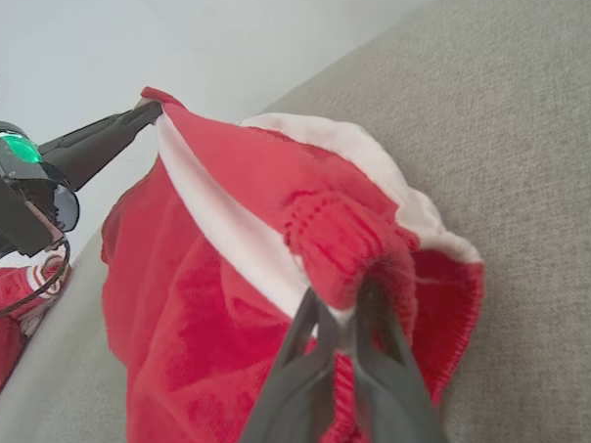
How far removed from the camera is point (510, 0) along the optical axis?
23.8cm

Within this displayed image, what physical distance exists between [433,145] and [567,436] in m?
0.13

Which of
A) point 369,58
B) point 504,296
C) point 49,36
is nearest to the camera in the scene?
point 504,296

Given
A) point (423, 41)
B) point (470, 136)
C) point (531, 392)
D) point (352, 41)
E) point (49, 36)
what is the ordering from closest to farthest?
point (531, 392), point (470, 136), point (423, 41), point (352, 41), point (49, 36)

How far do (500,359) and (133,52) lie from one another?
645 millimetres

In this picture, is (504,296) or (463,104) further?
(463,104)

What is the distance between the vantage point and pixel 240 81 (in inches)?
25.09

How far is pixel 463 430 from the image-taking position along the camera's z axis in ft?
0.39

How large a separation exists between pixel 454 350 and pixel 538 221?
48mm

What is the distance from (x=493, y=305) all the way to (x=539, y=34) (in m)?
0.13

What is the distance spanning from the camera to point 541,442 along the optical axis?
104mm

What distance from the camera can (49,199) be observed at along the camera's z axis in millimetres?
334

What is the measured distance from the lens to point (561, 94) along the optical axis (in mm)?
165

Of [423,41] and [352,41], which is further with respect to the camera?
[352,41]

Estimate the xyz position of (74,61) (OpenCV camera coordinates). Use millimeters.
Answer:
(-290, -212, 709)

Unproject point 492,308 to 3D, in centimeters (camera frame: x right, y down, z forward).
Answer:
(5.9, 2.6, 13.5)

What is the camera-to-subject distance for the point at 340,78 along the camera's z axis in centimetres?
34.4

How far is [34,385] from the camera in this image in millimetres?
451

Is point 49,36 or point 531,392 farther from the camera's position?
point 49,36

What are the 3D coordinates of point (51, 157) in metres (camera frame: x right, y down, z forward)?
(-0.160, -0.041, 0.348)

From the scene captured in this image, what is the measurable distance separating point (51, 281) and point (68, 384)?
244 millimetres

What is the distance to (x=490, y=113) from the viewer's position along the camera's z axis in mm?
187

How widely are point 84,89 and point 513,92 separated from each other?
2.243 feet
